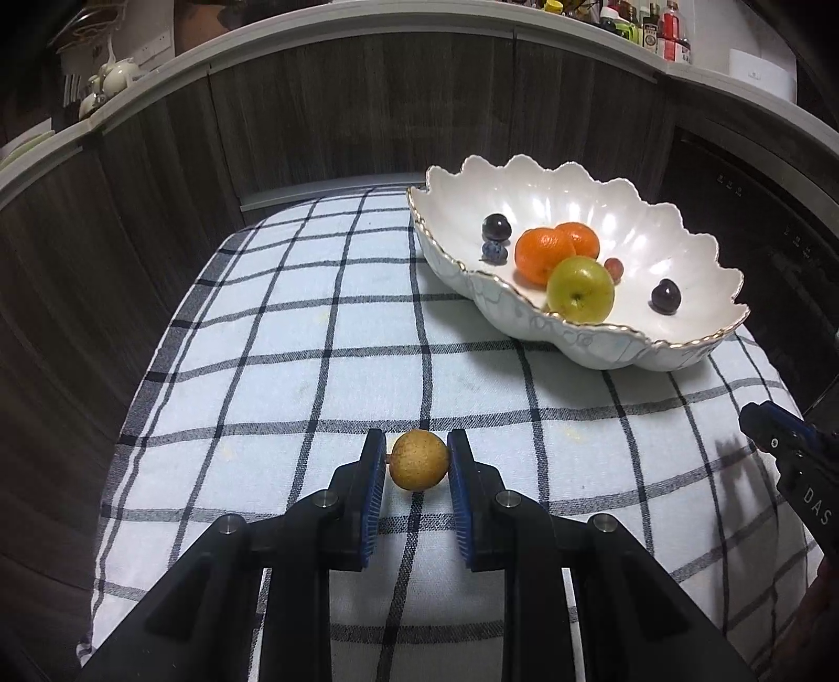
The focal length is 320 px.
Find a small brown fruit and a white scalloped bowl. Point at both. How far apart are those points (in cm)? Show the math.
Small brown fruit: pixel (420, 455), depth: about 10.8 cm
White scalloped bowl: pixel (648, 237), depth: about 25.3 cm
Difference in the image plane: about 28.8 cm
Depth difference = 25.3 - 10.8 = 14.5 cm
Straight-line distance = sqrt(difference in the image plane^2 + depth difference^2) = sqrt(28.8^2 + 14.5^2) = 32.2 cm
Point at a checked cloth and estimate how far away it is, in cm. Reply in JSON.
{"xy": [319, 330], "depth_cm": 21.7}
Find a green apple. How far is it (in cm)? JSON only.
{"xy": [581, 287], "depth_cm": 17.5}
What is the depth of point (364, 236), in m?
0.299
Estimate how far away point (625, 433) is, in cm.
15.6
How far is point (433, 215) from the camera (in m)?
0.240
